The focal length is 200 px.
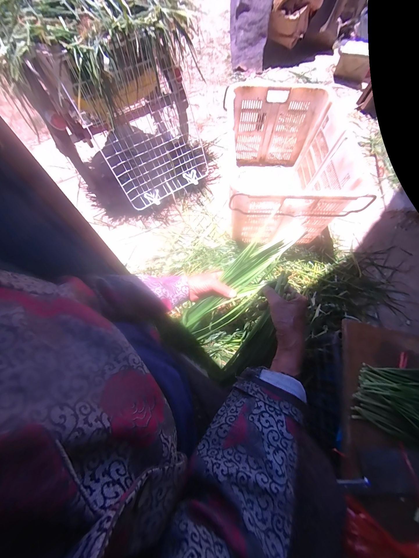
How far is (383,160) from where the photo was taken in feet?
4.13

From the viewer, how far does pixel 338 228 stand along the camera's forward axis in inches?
42.08

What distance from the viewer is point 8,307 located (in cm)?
16.7

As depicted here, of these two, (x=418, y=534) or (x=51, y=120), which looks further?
(x=51, y=120)

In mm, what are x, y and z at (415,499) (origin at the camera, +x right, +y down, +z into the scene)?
(448, 481, 435)

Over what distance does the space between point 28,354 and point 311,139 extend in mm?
1413

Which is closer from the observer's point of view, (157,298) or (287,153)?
(157,298)

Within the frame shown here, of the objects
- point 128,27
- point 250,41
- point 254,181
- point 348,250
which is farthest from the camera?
point 250,41

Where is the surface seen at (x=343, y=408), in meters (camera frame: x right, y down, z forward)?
(0.344, 0.334, 0.515)

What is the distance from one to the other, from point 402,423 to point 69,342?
70.3 centimetres

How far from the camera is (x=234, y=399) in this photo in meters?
0.33

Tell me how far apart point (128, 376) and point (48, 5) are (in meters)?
1.04

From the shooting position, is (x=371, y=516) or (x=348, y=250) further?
(x=348, y=250)

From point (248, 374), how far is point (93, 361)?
0.790ft

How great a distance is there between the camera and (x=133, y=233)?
3.396 feet

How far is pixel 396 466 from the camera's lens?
1.491ft

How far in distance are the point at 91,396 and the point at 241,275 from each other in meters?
0.34

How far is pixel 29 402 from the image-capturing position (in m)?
0.14

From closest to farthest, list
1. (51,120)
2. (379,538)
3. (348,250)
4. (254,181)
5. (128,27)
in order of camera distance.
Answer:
1. (379,538)
2. (128,27)
3. (51,120)
4. (348,250)
5. (254,181)

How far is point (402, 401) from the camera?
1.537 feet

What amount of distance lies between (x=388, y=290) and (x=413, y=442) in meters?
0.71

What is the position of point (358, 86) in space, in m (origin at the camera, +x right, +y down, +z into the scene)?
(1.258, -1.626, 1.685)

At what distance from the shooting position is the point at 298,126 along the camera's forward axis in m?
1.10
